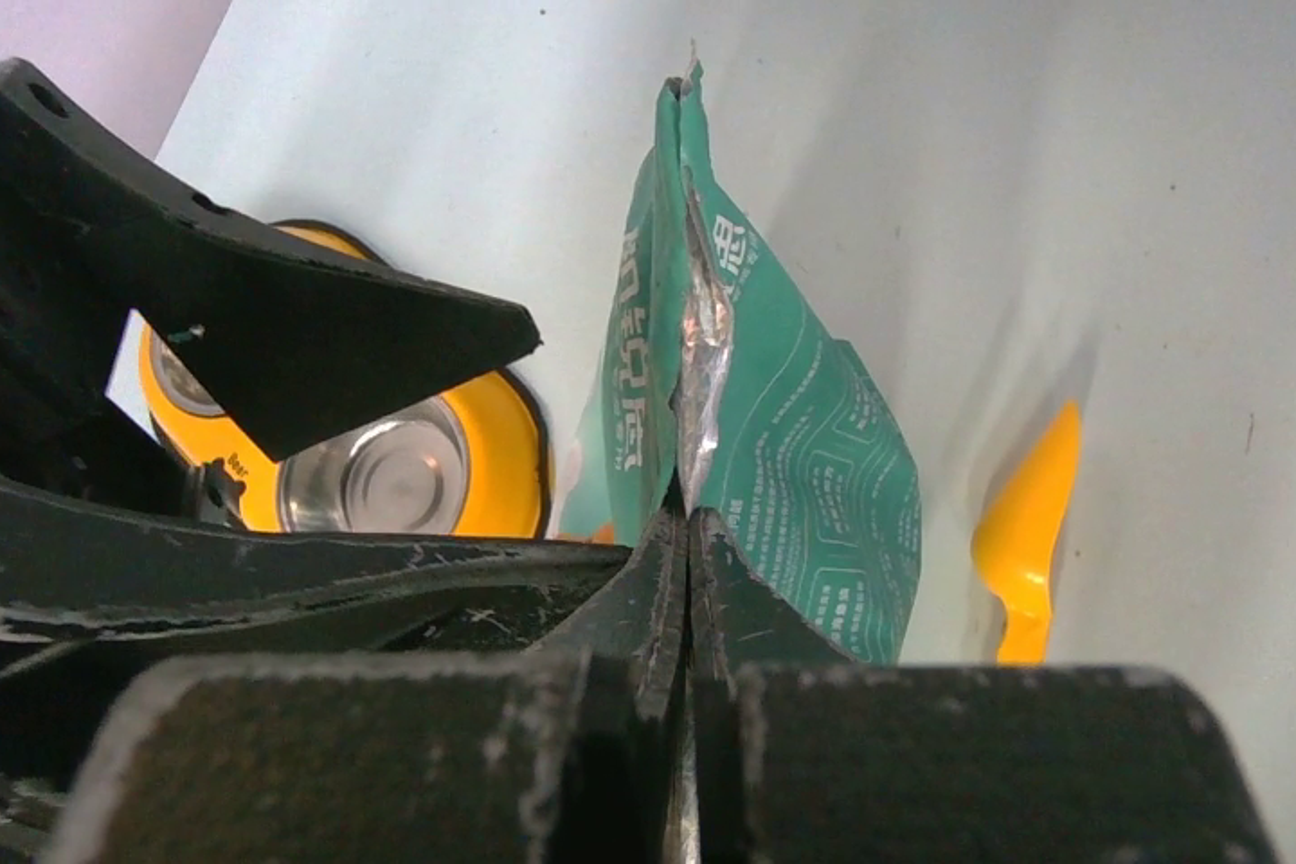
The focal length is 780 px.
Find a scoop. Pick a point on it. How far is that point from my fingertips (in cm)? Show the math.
Where the fingertips would meet: at (689, 524), depth ≈ 14.9 cm
Scoop: at (1012, 539), depth ≈ 41.3 cm
Forward = object depth − fingertip depth = 41.3 − 14.9 = 26.4 cm
Right of the fingertips ≈ 17.2 cm
Down from the fingertips ≈ 3.8 cm
Distance = √(forward² + right² + down²) = √(26.4² + 17.2² + 3.8²) = 31.7 cm
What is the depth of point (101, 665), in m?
0.10
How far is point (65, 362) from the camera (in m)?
0.14
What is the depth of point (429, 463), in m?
0.53
